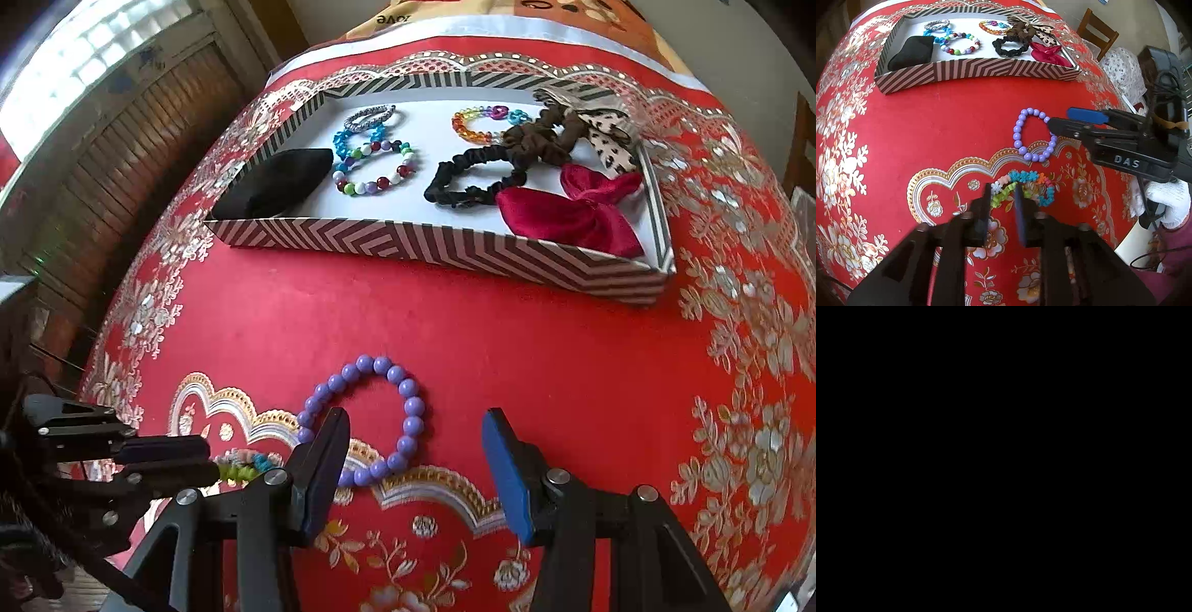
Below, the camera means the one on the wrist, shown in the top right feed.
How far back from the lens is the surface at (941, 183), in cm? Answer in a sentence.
Measured from the camera, the surface at (941, 183) is 13.6 centimetres away.

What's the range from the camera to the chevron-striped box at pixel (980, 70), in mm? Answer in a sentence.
In this image, the depth of the chevron-striped box at pixel (980, 70) is roughly 165 millimetres.

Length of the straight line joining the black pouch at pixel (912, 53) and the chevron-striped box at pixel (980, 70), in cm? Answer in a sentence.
The Euclidean distance from the black pouch at pixel (912, 53) to the chevron-striped box at pixel (980, 70) measures 9.1 centimetres.

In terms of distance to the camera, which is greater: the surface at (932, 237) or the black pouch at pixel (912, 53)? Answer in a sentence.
When the surface at (932, 237) and the black pouch at pixel (912, 53) are compared by camera distance, the farther is the black pouch at pixel (912, 53).

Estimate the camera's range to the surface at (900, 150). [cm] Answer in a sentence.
The depth of the surface at (900, 150) is 12.9 centimetres.

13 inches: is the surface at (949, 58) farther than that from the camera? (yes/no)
No

